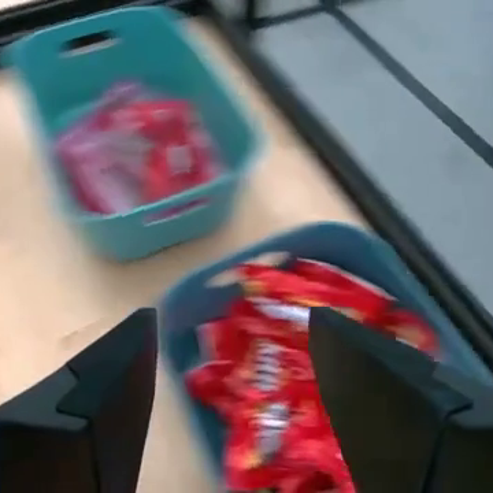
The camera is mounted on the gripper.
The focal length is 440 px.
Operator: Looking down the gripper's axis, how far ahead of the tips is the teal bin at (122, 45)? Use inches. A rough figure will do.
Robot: Roughly 13 in ahead of the tips.
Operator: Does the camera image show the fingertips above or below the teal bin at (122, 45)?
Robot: The fingertips appear below the teal bin at (122, 45) in the camera image.
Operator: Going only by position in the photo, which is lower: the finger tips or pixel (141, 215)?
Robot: The finger tips are lower in the photo.
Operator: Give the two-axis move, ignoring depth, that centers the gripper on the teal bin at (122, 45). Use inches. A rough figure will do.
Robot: 3 in to the left and 3 in up.
